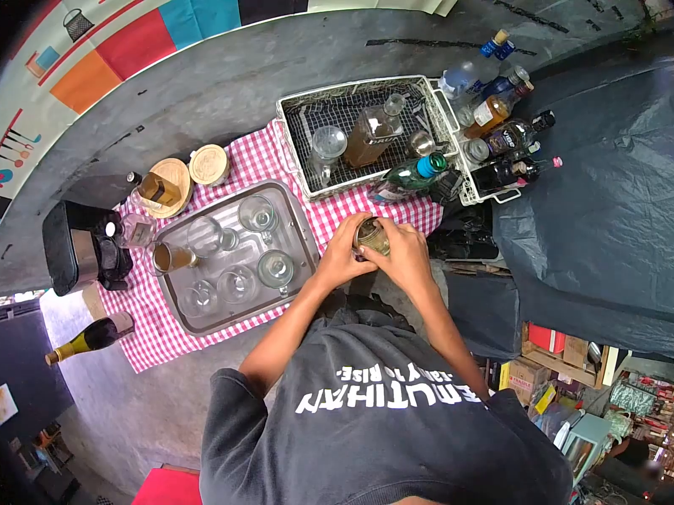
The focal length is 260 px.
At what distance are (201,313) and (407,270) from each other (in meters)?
0.515

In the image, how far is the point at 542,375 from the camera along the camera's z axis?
72.9 cm

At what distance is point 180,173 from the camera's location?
1.811 ft

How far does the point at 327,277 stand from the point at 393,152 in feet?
1.326

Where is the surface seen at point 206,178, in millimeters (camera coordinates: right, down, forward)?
(-318, -176, 553)

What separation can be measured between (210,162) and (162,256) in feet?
0.816

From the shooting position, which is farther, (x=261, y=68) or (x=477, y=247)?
(x=477, y=247)

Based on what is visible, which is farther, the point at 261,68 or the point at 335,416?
the point at 261,68

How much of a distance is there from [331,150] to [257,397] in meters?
0.452

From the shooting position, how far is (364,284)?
1328mm

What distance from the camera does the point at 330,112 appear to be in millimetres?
603

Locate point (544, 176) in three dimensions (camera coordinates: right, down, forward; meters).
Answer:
(0.662, -0.250, 0.610)

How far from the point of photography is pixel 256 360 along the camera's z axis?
15.49 inches

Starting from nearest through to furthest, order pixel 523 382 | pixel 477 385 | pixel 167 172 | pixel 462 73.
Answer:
pixel 477 385, pixel 462 73, pixel 167 172, pixel 523 382

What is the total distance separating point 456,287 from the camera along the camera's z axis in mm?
1363

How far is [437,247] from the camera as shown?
1.177 m

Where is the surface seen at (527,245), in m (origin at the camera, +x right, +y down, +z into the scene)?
(0.637, -0.026, 0.701)

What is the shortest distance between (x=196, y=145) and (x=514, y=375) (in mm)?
1529

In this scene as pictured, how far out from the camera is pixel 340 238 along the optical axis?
0.437 metres

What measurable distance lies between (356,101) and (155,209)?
0.588m

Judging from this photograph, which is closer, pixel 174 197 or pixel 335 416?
pixel 335 416

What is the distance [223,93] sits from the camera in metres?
0.427

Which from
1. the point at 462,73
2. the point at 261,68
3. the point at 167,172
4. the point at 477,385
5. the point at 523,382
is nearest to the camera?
the point at 477,385
